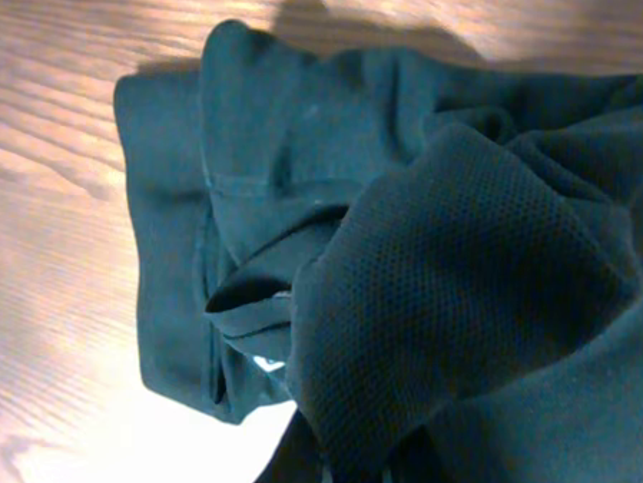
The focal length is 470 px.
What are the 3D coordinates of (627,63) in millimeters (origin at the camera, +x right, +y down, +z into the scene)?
(119, -69, 170)

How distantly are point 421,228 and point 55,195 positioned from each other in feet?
0.948

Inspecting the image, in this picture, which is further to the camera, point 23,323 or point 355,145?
point 23,323

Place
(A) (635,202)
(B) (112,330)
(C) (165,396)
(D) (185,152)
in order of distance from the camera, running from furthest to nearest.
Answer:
(B) (112,330) → (C) (165,396) → (D) (185,152) → (A) (635,202)

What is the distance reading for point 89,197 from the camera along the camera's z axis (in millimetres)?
294

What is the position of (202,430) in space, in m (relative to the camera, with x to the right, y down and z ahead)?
(-0.072, 0.116, 0.289)

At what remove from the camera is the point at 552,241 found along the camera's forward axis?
3.45 inches

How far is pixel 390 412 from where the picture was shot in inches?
2.91

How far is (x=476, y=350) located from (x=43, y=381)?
349mm

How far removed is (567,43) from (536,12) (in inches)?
0.71

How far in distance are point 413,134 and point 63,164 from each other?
221 millimetres

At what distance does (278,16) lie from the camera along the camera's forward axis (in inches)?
8.89

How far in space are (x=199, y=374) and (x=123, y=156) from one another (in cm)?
13.2

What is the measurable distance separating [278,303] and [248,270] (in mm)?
22

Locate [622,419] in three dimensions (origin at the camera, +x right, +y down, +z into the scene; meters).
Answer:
(0.121, 0.071, 0.176)

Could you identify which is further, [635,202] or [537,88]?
[537,88]

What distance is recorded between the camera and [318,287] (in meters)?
0.088

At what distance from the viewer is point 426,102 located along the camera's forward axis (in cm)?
19.8

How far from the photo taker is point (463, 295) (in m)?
0.085

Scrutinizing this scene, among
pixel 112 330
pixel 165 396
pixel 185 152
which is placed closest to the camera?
pixel 185 152

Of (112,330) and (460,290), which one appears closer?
(460,290)

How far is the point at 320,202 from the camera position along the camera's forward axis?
22.0cm

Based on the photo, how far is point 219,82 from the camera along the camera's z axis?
8.89 inches
